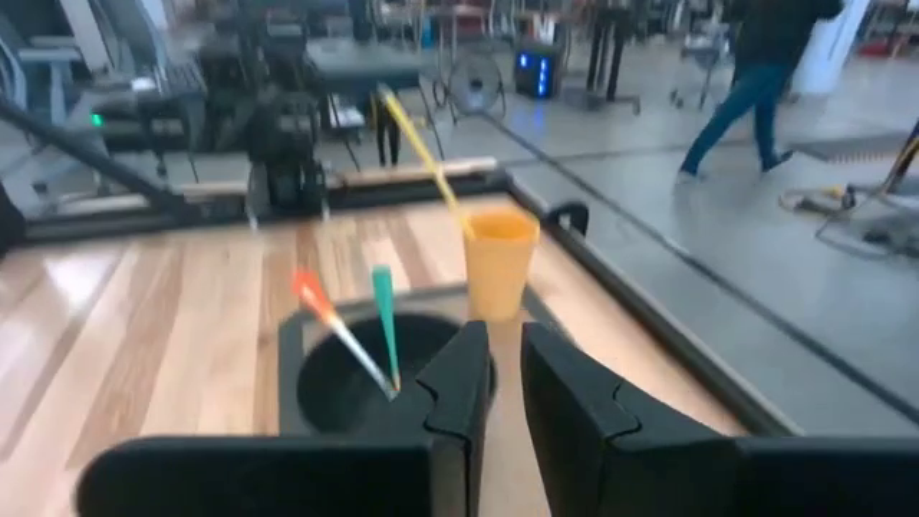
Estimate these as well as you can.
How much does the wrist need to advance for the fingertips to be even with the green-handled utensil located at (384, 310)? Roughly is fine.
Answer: approximately 261 millimetres
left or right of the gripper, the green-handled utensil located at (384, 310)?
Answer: left
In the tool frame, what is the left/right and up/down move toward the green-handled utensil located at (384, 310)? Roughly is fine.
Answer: 76 millimetres left and 124 millimetres down
